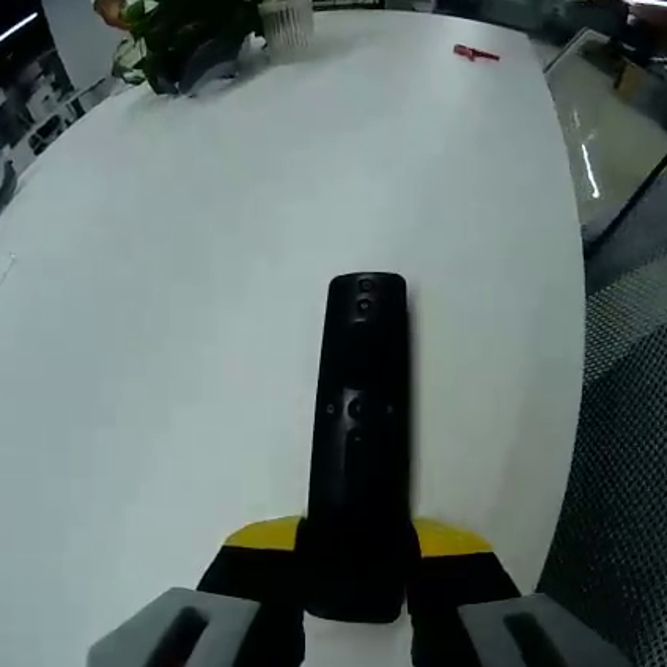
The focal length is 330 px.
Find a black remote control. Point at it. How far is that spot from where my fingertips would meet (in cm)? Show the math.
Where the fingertips would meet: pixel (352, 480), depth ≈ 12.4 cm
Black remote control: pixel (354, 535), depth ≈ 9.9 cm
Forward = object depth - fingertip depth = 9.9 - 12.4 = -2.5 cm
Right of the fingertips ≈ 0.1 cm
Down from the fingertips ≈ 1.1 cm
Distance = sqrt(forward^2 + right^2 + down^2) = sqrt((-2.5)^2 + 0.1^2 + 1.1^2) = 2.7 cm
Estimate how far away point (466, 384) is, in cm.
14.5
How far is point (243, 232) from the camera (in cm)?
19.4
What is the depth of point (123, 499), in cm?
12.6
